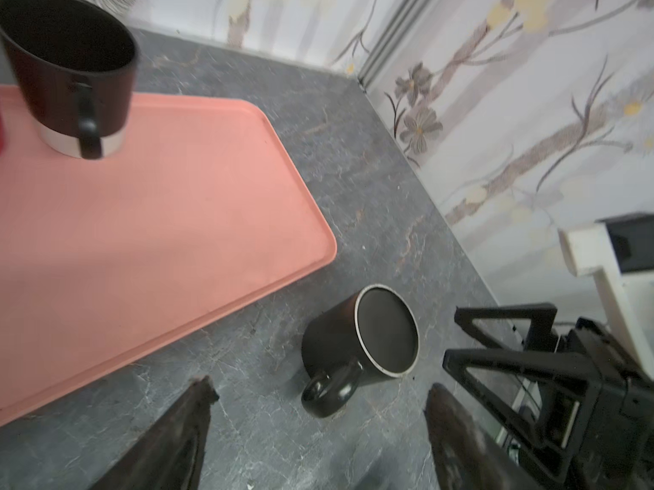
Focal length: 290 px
If the photo were rotated a quarter turn clockwise, would the pink tray seen at (x=69, y=262) end up nearer the top or bottom?
=> top
With the gripper at the image centre, which of its sides is more likely to bump the pink tray seen at (x=69, y=262), left or right?
=> left
